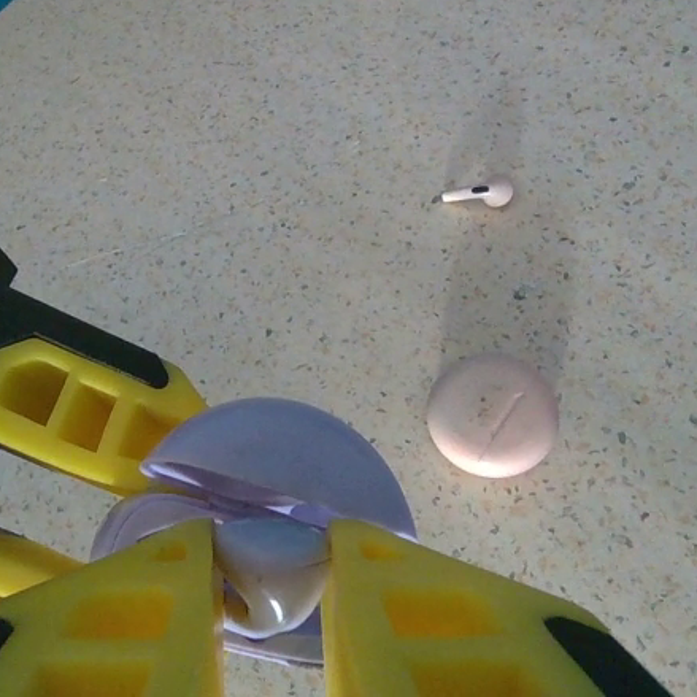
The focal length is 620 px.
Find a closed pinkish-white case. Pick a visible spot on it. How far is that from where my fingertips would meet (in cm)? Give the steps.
Where the fingertips would meet: pixel (273, 553), depth ≈ 9.3 cm
Closed pinkish-white case: pixel (492, 416), depth ≈ 23.6 cm
Ahead = object depth − fingertip depth = 23.6 − 9.3 = 14.3 cm
Right of the fingertips ≈ 8.6 cm
Down from the fingertips ≈ 0.1 cm
Straight-line distance = √(ahead² + right² + down²) = √(14.3² + 8.6² + 0.1²) = 16.7 cm
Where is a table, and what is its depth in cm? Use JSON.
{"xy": [231, 94], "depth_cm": 38.0}
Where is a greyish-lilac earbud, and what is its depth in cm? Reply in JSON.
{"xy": [270, 594], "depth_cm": 8.0}
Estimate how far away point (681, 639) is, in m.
0.21
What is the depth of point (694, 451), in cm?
23.1
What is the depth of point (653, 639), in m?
0.21
